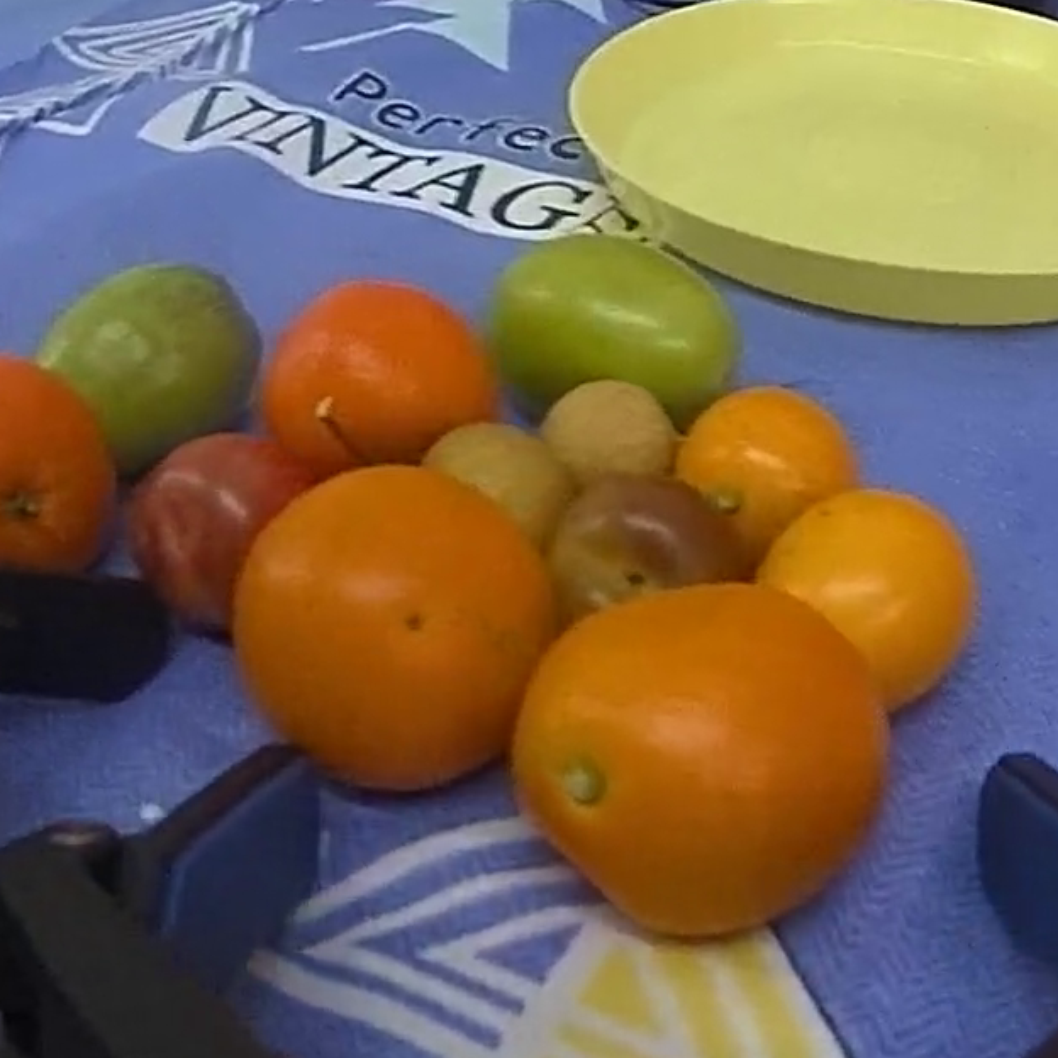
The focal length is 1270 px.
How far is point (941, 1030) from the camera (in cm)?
12.9
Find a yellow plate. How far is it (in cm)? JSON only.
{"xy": [897, 156], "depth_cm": 33.6}
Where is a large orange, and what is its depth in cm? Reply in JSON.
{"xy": [699, 738], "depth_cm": 12.8}
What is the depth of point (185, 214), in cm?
31.1
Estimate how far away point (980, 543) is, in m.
0.21
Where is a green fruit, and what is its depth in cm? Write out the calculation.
Pixel: (587, 309)
Edges: (489, 316), (738, 339)
Apparent size = sqrt((738 - 489)**2 + (339 - 316)**2) = 250 px
Actual size ~ 4.7 cm
Distance = focal length * actual size / apparent size = 1270 * 4.7 / 250 = 23.9 cm
